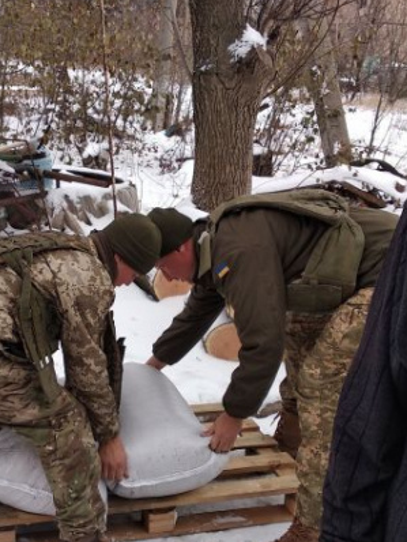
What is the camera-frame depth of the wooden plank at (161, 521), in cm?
311.5
